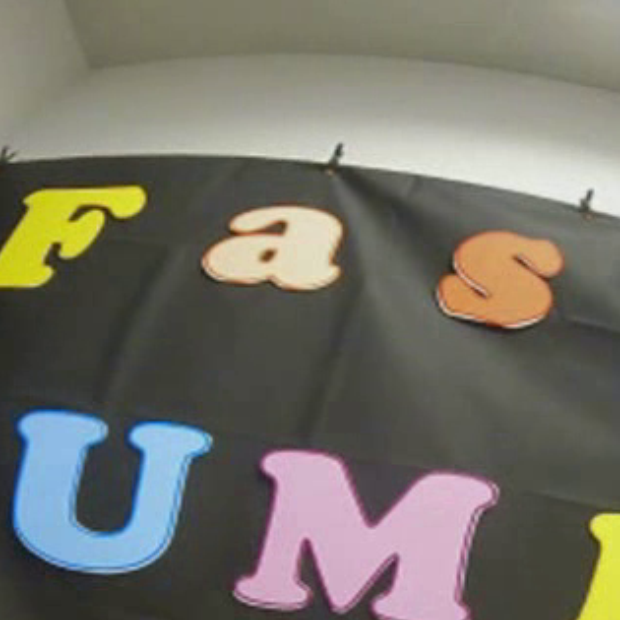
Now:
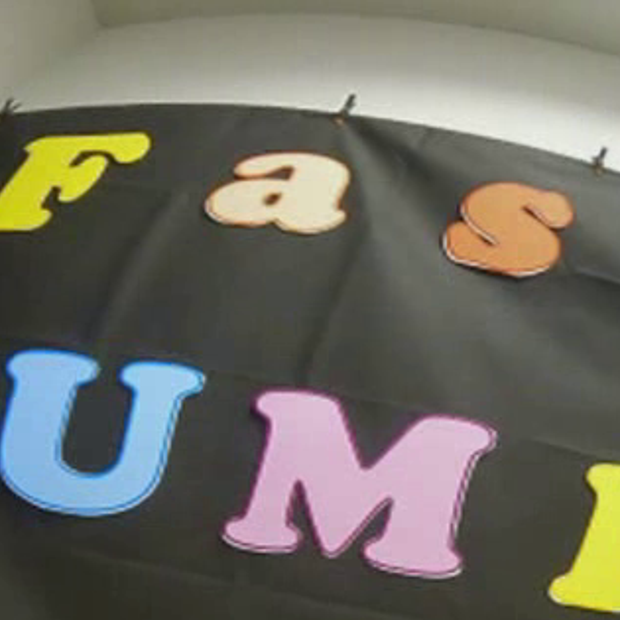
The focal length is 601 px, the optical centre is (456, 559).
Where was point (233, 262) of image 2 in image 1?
[232, 321]
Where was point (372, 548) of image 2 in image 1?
[381, 603]
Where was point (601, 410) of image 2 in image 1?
[601, 459]
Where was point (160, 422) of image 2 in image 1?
[170, 482]
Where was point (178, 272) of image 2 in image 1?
[179, 331]
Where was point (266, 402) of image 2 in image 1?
[272, 462]
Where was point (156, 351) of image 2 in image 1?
[163, 412]
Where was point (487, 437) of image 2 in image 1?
[489, 492]
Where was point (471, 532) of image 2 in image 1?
[477, 585]
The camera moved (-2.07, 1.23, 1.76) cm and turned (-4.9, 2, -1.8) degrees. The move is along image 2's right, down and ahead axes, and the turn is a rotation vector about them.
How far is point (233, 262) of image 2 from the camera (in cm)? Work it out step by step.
Match in image 1: (232, 321)
Lens distortion: too large to triangulate
Depth ≈ 74.2 cm
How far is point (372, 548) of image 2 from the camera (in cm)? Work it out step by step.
Match in image 1: (381, 603)
Lens distortion: too large to triangulate
Depth ≈ 84.0 cm
